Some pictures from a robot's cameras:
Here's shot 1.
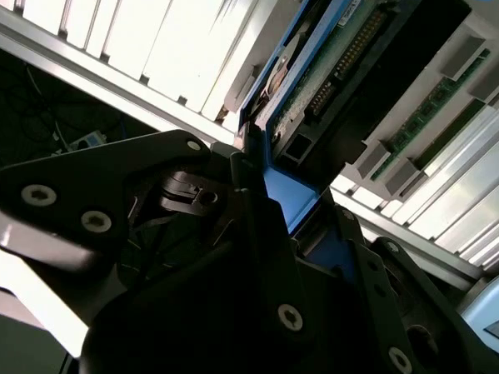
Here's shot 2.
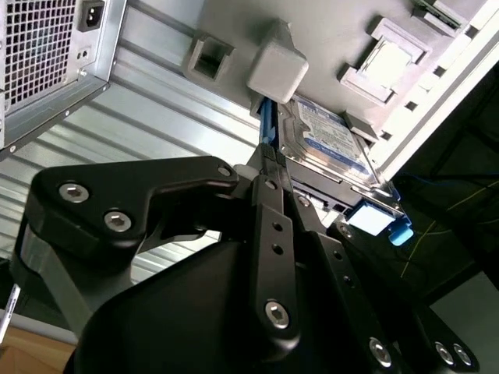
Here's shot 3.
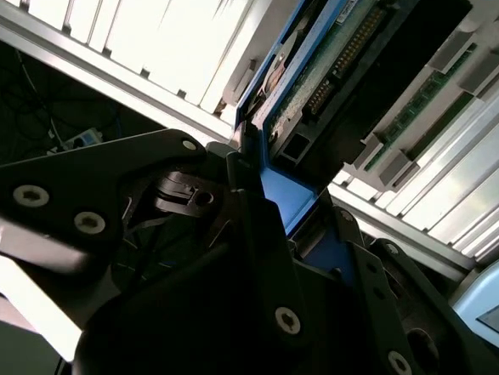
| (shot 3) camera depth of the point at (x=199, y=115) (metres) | 0.341 |
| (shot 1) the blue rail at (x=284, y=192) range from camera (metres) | 0.130 |
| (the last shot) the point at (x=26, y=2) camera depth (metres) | 0.293 |
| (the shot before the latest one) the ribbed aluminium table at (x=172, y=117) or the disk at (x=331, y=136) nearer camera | disk |
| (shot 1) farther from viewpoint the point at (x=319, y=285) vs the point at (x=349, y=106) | point at (x=349, y=106) |
